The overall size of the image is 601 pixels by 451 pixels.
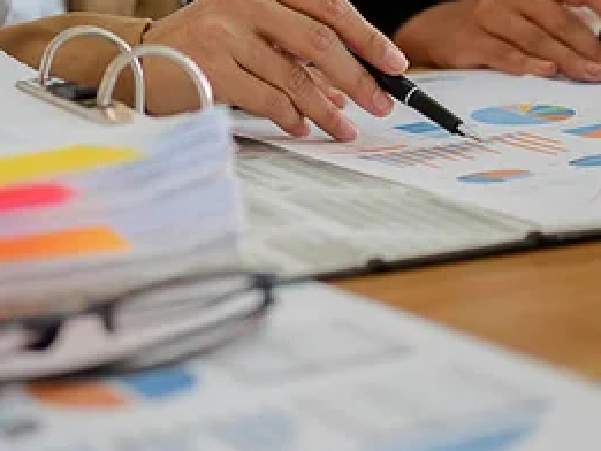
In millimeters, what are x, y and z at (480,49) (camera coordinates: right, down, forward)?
(127, -125, 1007)

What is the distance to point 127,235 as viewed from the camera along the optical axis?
461 millimetres

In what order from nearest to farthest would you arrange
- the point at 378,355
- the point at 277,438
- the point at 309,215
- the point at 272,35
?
the point at 277,438
the point at 378,355
the point at 309,215
the point at 272,35

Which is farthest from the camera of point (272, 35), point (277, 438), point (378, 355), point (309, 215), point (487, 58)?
point (487, 58)

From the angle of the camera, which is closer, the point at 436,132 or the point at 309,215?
the point at 309,215

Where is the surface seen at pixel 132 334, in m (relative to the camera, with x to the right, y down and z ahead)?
(-0.05, 0.03, 0.43)

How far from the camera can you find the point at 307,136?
77cm

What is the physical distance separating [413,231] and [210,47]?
242 millimetres

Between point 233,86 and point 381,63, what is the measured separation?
8 centimetres

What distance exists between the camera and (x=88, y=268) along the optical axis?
45 cm

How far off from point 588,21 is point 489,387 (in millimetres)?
638

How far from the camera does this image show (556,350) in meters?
0.44

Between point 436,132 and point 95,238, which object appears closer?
point 95,238

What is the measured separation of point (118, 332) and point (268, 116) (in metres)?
0.35

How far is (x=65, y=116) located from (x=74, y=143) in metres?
0.07

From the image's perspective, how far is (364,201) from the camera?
63cm

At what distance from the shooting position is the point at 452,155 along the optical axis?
72cm

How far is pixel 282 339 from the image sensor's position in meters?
0.44

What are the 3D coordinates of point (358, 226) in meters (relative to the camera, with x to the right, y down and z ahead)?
(0.02, 0.00, 0.59)

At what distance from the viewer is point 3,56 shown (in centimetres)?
68

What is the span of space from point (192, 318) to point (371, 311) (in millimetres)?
66

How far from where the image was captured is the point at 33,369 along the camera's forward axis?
1.30 ft

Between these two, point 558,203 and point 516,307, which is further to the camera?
point 558,203
